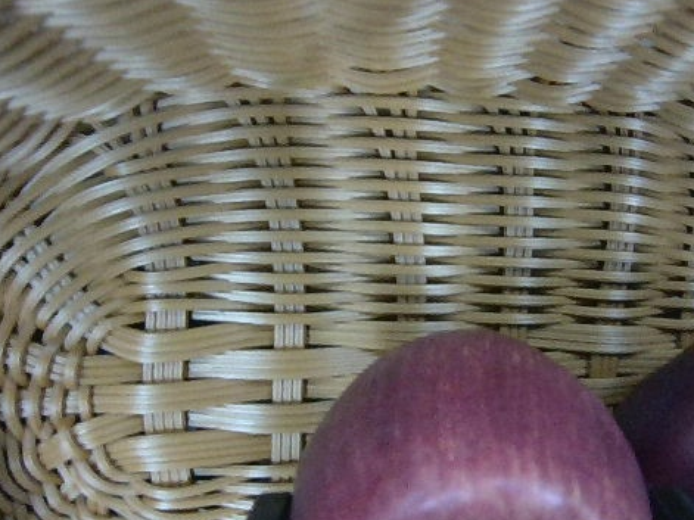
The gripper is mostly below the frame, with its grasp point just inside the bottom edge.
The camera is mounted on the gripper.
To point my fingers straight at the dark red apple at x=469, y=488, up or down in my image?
up
